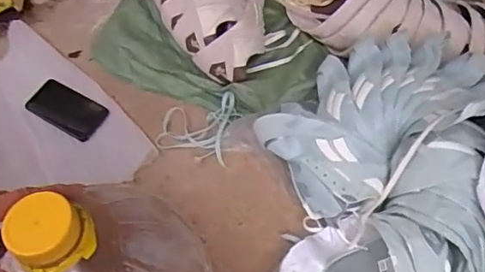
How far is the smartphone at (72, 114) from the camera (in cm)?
93.7
